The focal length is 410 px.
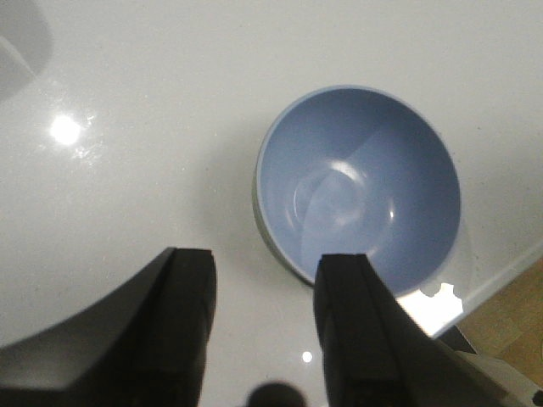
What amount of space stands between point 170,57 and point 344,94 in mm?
159

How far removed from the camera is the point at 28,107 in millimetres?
328

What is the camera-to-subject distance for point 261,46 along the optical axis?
1.158 ft

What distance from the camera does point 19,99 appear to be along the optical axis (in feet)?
1.079

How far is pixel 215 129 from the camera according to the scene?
33.2cm

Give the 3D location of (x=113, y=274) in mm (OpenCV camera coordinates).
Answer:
(-114, 64, 299)

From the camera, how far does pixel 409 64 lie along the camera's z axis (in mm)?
357

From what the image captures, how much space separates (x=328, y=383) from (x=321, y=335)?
0.013 meters

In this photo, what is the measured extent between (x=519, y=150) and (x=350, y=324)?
0.323 meters

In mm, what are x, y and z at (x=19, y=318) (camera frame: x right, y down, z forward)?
(-173, 92, 287)

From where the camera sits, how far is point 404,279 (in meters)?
0.252

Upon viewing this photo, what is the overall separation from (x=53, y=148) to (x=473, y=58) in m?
0.352

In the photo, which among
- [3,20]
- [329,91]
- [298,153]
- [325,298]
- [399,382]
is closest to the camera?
[399,382]

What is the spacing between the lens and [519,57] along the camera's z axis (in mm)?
365

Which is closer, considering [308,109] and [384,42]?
[308,109]

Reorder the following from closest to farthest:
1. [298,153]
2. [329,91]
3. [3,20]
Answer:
[329,91] → [298,153] → [3,20]

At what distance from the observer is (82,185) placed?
31.4cm

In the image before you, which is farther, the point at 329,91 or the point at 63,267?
the point at 63,267

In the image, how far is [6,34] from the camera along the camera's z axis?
34.2 centimetres

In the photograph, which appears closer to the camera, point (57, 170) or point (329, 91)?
point (329, 91)

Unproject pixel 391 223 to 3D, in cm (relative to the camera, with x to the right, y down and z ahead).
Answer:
(8.6, 2.8, 30.0)

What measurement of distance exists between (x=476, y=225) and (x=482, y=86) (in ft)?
0.398

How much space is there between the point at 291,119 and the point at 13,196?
21.4 centimetres
